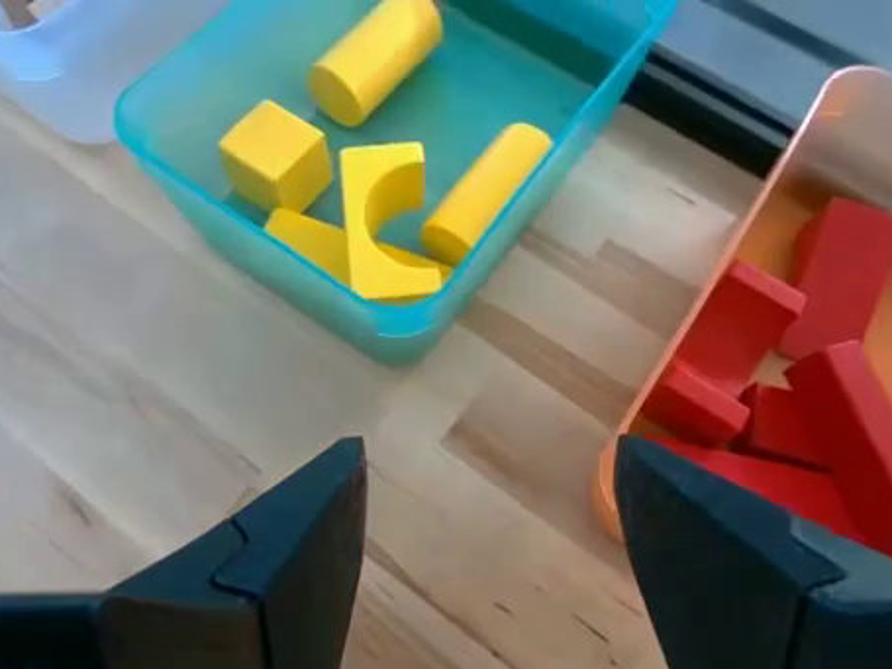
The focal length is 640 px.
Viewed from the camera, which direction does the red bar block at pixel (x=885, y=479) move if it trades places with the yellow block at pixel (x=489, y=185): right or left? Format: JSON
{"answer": "left"}
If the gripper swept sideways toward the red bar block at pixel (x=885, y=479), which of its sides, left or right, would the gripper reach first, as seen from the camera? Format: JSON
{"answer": "left"}
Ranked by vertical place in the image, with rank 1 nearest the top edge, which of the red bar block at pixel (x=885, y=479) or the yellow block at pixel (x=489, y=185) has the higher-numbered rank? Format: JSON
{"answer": "the red bar block"}
